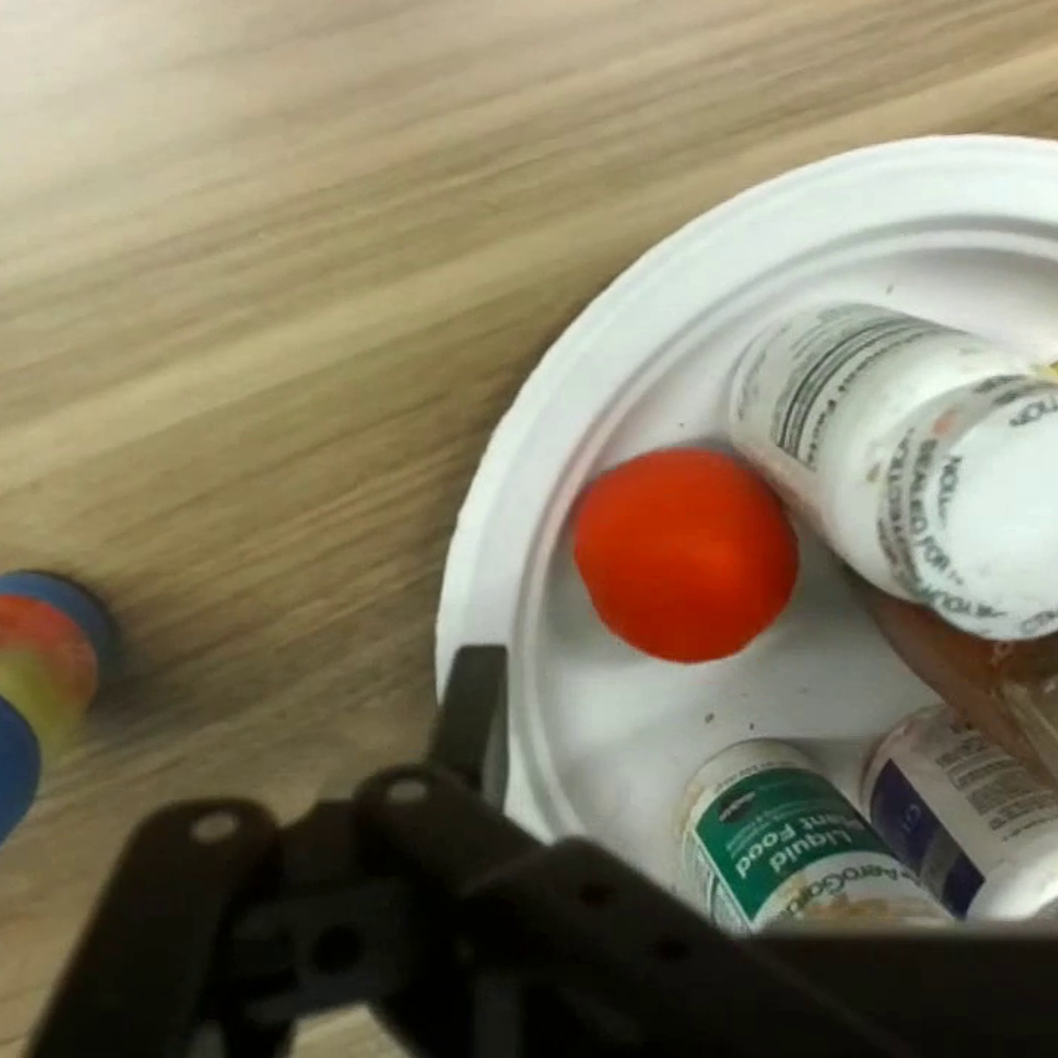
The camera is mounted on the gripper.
Which is the more distant of the white bottle and the white plate?
The white plate.
Is the breadth of the orange plushie smaller than 90 millimetres?
Yep.
Depth of the orange plushie from the viewer (mm)? No need to be exact.
199 millimetres.
